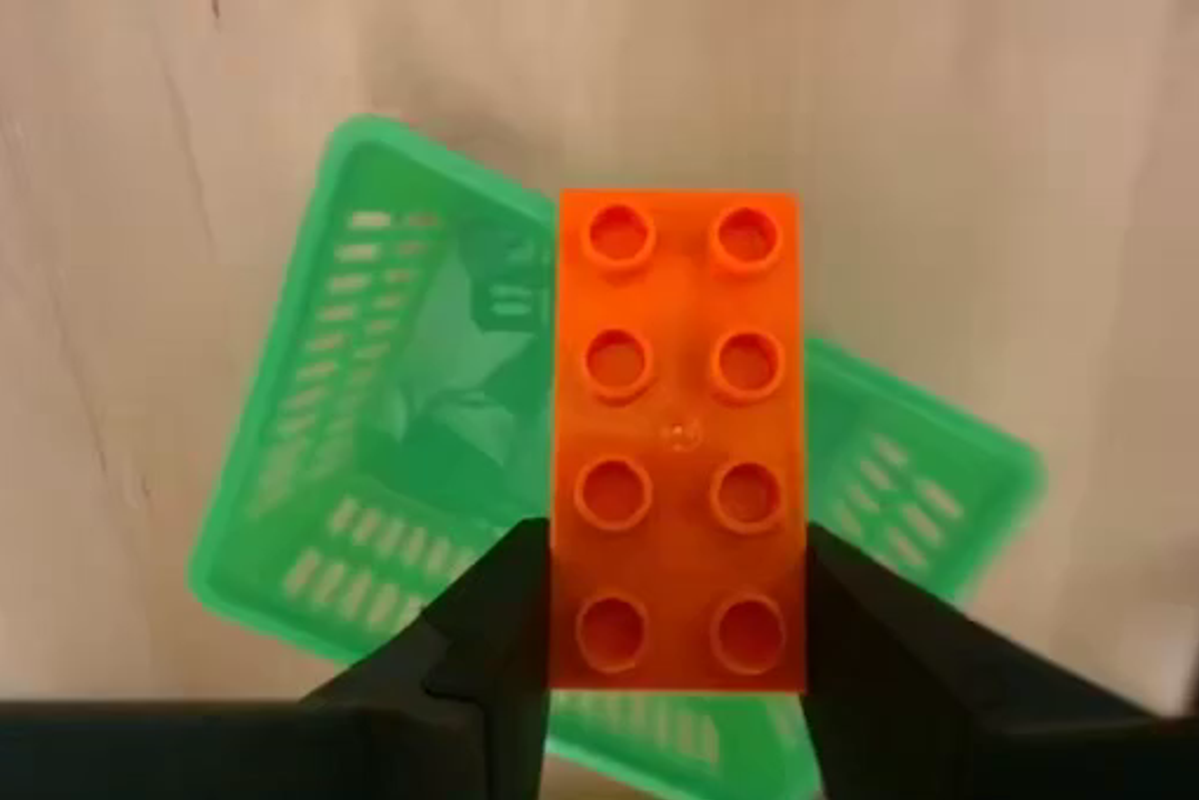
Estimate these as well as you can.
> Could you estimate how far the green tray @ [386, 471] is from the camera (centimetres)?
22.1 cm
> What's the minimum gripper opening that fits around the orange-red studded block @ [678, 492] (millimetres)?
31 mm
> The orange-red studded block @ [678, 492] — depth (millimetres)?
95 mm
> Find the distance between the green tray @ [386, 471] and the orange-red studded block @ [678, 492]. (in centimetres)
14.6 cm
